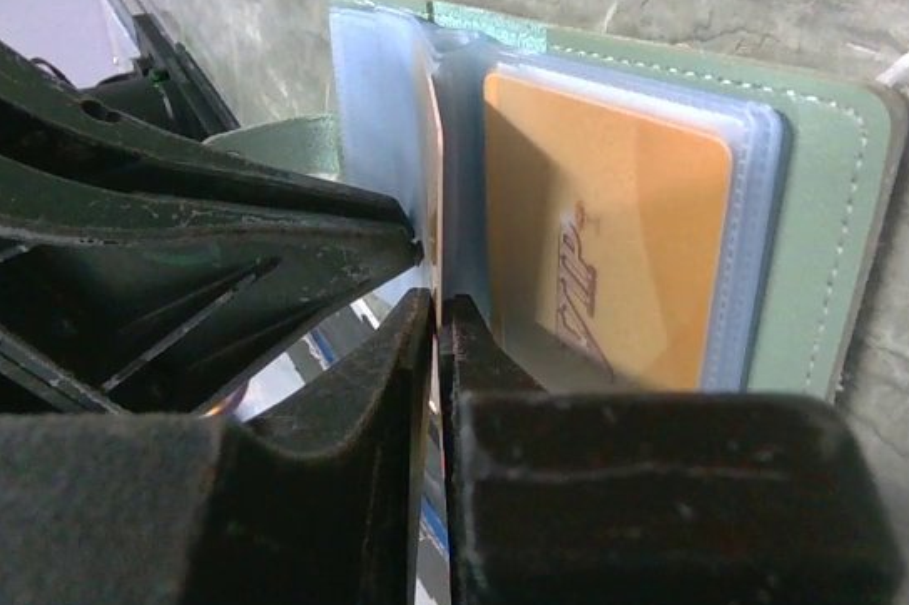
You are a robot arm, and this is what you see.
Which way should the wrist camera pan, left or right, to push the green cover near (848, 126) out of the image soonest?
left
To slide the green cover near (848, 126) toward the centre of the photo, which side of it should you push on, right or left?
right
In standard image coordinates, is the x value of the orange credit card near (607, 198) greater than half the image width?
yes
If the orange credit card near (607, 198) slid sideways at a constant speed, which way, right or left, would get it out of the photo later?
left
